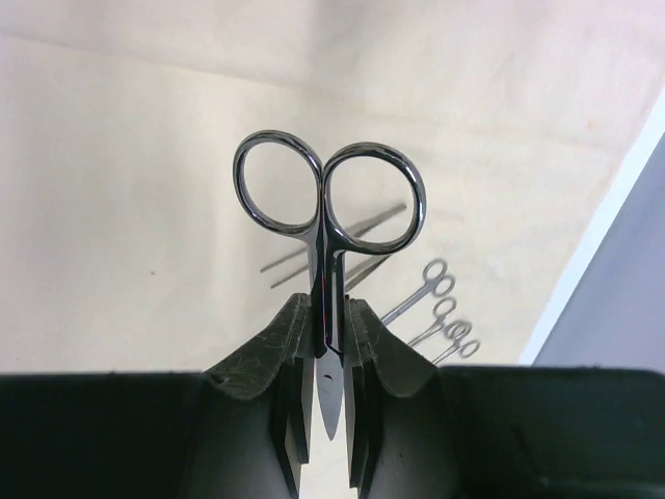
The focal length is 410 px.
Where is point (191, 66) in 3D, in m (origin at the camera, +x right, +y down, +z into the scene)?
(-0.088, -0.115, 0.258)

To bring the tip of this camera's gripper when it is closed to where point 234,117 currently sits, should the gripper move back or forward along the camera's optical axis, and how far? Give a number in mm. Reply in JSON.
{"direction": "forward", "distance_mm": 133}

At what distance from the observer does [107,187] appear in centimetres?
27.5

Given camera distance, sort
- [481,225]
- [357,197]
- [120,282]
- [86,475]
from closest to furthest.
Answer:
[86,475], [120,282], [357,197], [481,225]

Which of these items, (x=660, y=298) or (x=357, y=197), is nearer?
(x=357, y=197)

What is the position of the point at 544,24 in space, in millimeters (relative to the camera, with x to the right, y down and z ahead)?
(176, -183, 332)

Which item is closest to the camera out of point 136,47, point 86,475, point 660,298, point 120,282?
point 86,475

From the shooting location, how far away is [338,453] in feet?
1.72

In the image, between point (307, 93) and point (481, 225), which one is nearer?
point (307, 93)

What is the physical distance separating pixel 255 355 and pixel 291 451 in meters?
0.02

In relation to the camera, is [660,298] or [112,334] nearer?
[112,334]

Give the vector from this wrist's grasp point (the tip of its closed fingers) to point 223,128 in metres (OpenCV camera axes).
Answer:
(-0.071, -0.102, 0.133)

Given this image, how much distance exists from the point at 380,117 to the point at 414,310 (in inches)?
8.46

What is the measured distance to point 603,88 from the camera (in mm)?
387

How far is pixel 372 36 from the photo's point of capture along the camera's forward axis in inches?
11.35

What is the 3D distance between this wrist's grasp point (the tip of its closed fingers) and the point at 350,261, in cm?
23.2

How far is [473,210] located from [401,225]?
0.263ft

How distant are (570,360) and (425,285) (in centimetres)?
32.2

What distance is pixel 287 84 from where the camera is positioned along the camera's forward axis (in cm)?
28.4

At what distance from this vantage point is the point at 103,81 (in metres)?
0.24

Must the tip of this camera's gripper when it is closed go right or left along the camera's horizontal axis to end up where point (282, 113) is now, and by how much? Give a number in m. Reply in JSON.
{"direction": "left", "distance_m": 0.032}

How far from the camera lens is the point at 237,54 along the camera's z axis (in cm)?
26.3

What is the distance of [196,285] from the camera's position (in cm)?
33.4

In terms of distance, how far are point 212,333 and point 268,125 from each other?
188mm

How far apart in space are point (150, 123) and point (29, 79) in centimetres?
6.6

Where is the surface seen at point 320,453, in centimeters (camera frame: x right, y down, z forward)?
(-1.2, 25.9, 51.2)

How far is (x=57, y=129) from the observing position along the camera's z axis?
249 millimetres
